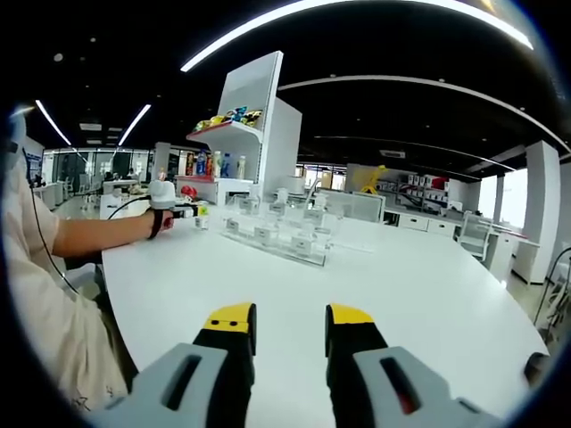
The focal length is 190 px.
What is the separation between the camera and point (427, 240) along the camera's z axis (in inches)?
29.09

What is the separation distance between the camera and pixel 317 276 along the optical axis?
35.8 centimetres

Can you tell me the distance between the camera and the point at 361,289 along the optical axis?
1.037ft

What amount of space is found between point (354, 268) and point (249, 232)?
0.287 metres

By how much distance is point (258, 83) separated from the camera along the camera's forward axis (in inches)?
49.99

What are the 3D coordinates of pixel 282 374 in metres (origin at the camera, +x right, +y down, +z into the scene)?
(-0.010, 0.156, 0.134)

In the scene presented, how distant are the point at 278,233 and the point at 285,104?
11.811ft

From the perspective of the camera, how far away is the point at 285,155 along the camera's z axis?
3.602 m

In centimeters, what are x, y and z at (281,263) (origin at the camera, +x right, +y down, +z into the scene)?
(-2.5, 10.9, 40.7)

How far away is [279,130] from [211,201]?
8.871ft

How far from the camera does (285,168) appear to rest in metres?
3.641

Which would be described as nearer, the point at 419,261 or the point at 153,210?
the point at 153,210

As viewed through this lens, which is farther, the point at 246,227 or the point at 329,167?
the point at 329,167

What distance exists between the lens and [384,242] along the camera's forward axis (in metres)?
0.647

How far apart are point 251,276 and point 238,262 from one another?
6.5 cm

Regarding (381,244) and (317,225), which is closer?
(317,225)

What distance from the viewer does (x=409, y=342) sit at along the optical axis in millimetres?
166

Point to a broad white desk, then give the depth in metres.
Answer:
(384, 276), 0.370 metres
